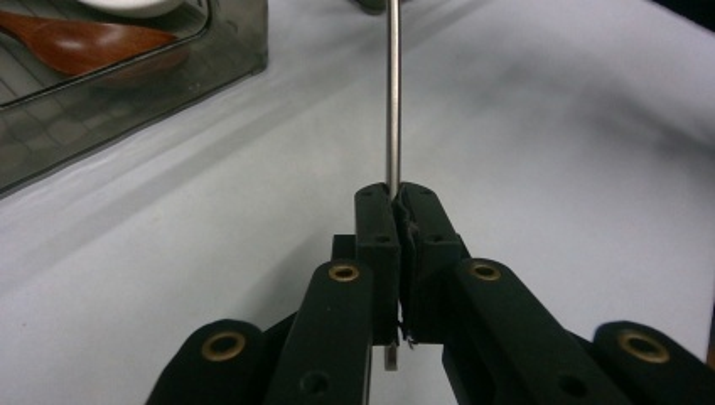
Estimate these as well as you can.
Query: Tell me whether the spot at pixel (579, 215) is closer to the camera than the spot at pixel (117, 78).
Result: no
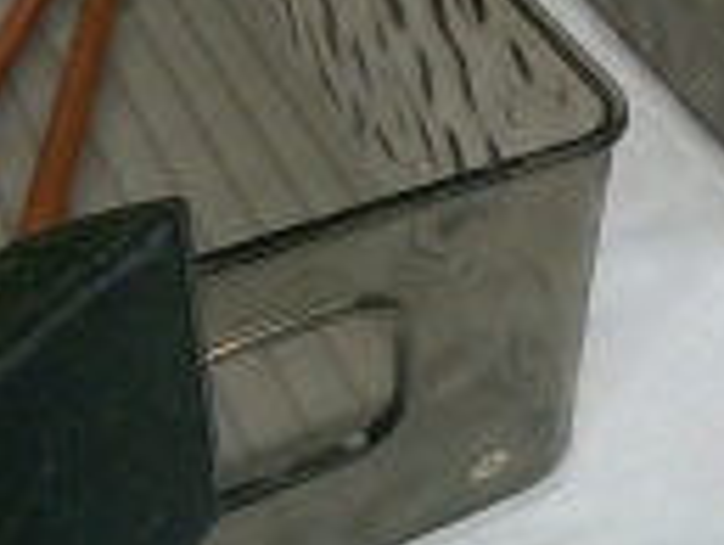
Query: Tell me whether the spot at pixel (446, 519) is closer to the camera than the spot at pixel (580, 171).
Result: no
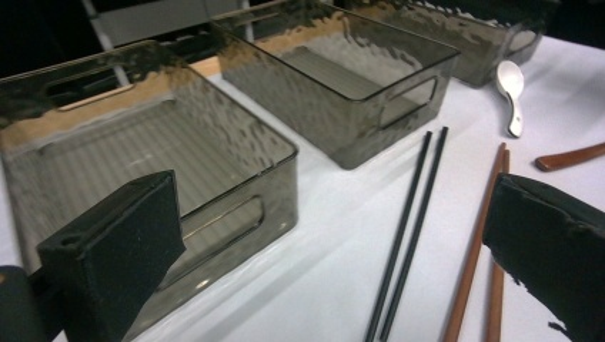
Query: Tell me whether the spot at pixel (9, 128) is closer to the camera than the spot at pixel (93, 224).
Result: no
